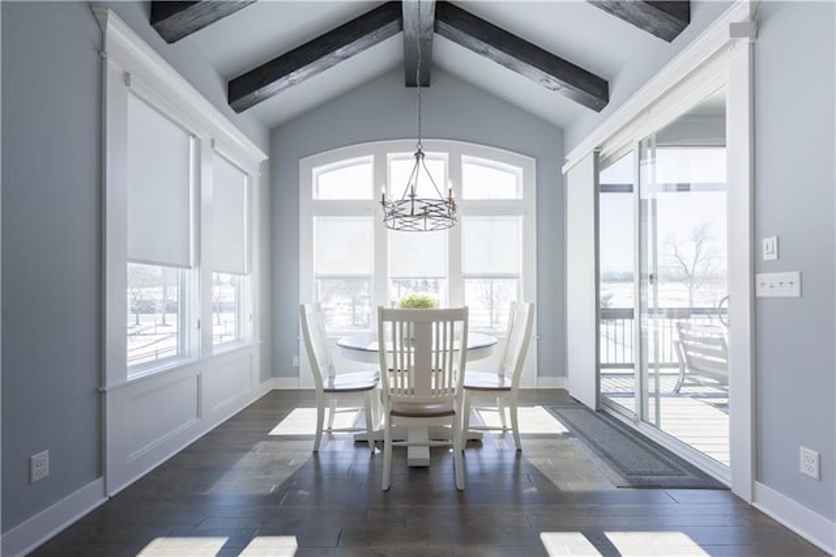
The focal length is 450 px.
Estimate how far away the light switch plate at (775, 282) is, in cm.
218.0
